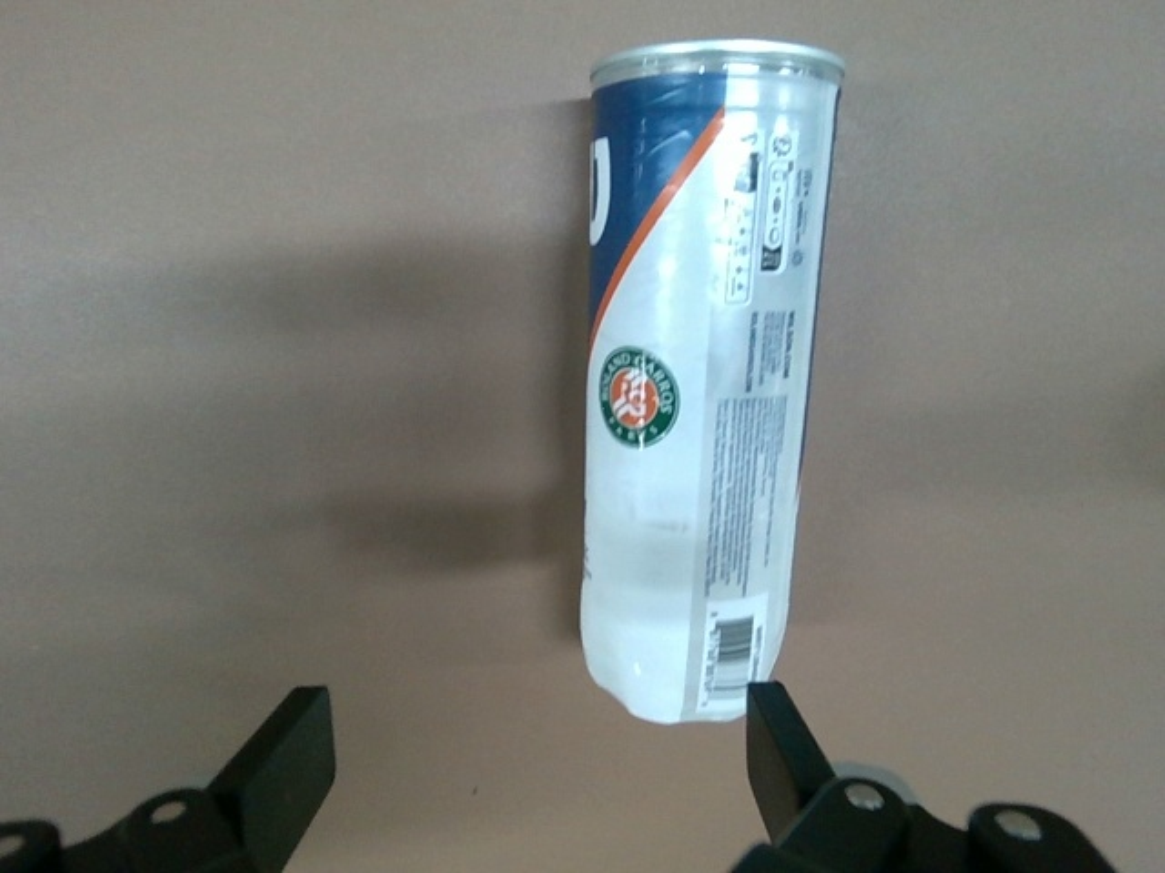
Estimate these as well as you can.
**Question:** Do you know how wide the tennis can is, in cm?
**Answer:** 6.8 cm

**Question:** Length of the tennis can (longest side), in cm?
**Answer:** 20.5 cm

